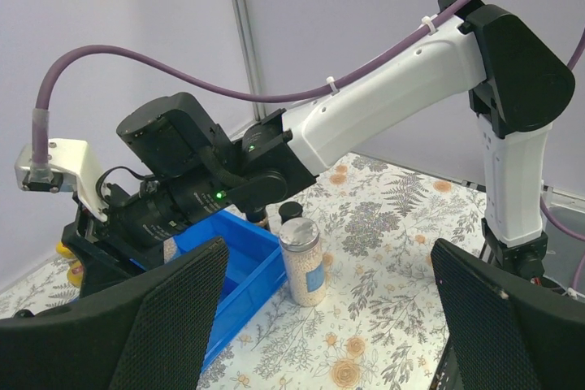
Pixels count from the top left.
What's the left-right separation from the fingertips to the jar at (302, 264) (metres)?
Answer: Approximately 0.046 metres left.
